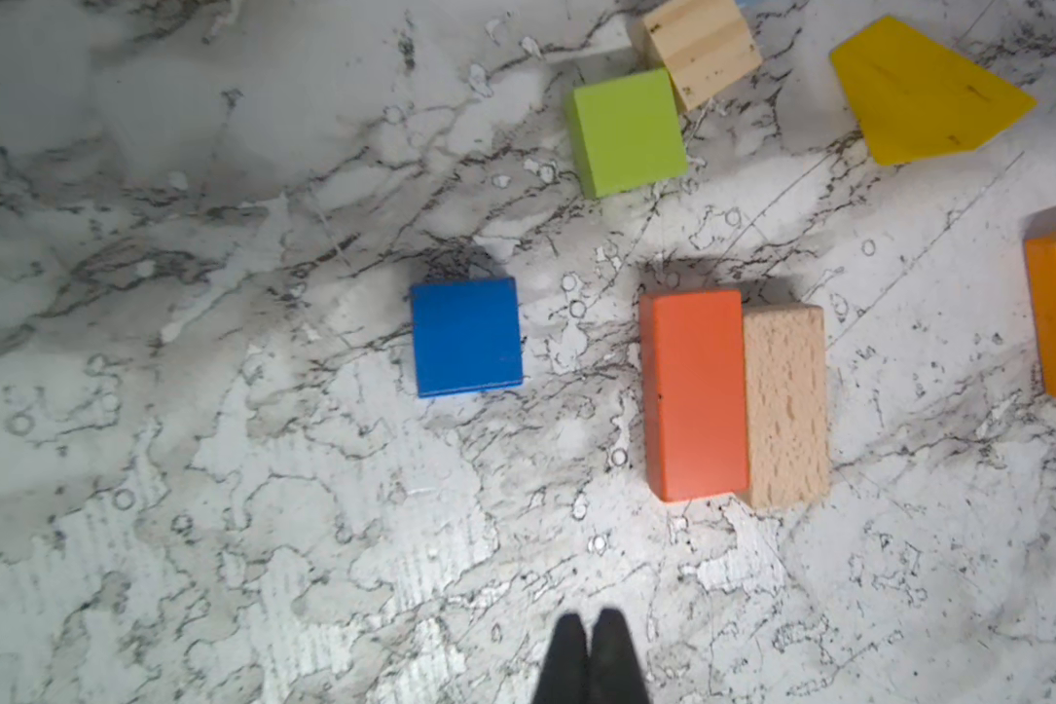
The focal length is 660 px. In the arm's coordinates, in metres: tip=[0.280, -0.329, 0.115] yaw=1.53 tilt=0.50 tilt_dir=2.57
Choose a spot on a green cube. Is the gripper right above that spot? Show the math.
Green cube: pixel (622, 114)
Going straight down, the gripper lands at: (477, 442)
Gap right in the image ≈ 0.041 m
Gap up in the image ≈ 0.092 m
Image right, in the arm's axes = (cos(yaw), sin(yaw)) = (cos(1.53), sin(1.53)) = (0.041, 0.999)
Image up, in the arm's axes = (-sin(yaw), cos(yaw)) = (-0.999, 0.041)
Move = gap right * image right + gap up * image up = 0.041 * (0.041, 0.999) + 0.092 * (-0.999, 0.041) = (-0.090, 0.045) m
Goal = tip + move = (0.280, -0.329) + (-0.090, 0.045) = (0.190, -0.284) m
Length of the move = sqrt((-0.090)^2 + 0.045^2) = 0.101 m
Lined up (within 0.02 m)? 0.101 >= 0.02, so no
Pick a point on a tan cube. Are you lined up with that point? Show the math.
Tan cube: pixel (700, 41)
Going straight down, the gripper lands at: (477, 442)
Gap right in the image ≈ 0.065 m
Gap up in the image ≈ 0.114 m
Image right, in the arm's axes = (cos(yaw), sin(yaw)) = (cos(1.53), sin(1.53)) = (0.041, 0.999)
Image up, in the arm's axes = (-sin(yaw), cos(yaw)) = (-0.999, 0.041)
Move = gap right * image right + gap up * image up = 0.065 * (0.041, 0.999) + 0.114 * (-0.999, 0.041) = (-0.111, 0.070) m
Goal = tip + move = (0.280, -0.329) + (-0.111, 0.070) = (0.169, -0.259) m
Length of the move = sqrt((-0.111)^2 + 0.070^2) = 0.131 m
Lined up (within 0.02 m)? 0.131 >= 0.02, so no
